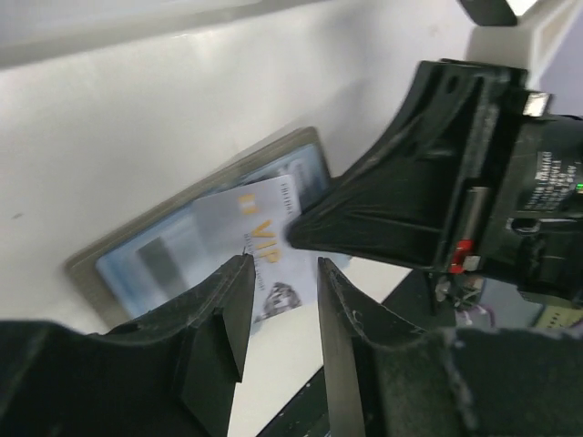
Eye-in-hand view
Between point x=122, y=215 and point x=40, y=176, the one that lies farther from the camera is point x=122, y=215.
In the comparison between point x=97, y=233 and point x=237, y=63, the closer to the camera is point x=97, y=233.
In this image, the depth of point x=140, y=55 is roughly seventeen centimetres.
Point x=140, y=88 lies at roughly seventeen centimetres from the camera.
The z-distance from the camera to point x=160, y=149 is eighteen centimetres.
